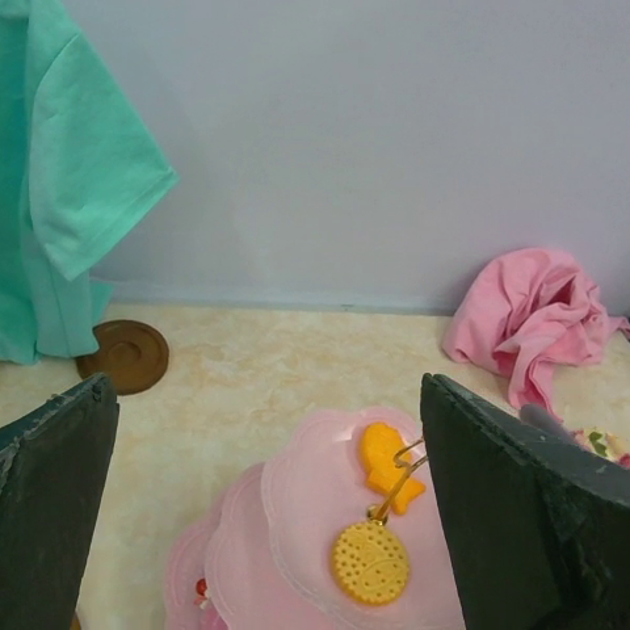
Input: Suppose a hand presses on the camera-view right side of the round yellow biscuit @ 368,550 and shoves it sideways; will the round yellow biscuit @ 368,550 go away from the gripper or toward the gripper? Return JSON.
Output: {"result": "toward the gripper"}
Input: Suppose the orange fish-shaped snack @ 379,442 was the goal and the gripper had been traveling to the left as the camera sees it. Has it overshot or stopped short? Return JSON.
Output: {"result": "overshot"}
